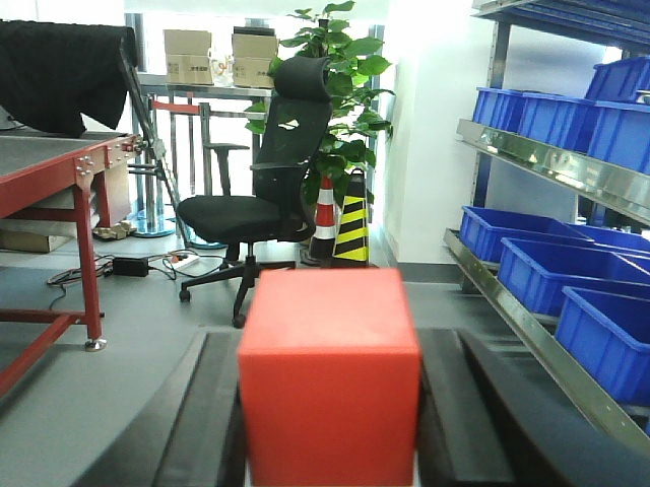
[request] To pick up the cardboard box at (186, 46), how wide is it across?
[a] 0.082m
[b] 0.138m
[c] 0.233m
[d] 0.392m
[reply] c
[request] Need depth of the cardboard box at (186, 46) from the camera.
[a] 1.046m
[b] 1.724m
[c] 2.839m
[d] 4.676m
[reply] c
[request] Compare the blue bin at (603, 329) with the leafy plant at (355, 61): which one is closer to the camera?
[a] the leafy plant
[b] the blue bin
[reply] b
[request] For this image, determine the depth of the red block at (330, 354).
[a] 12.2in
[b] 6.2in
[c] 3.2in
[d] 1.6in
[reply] c
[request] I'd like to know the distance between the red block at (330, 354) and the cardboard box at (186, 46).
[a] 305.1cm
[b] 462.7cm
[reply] a
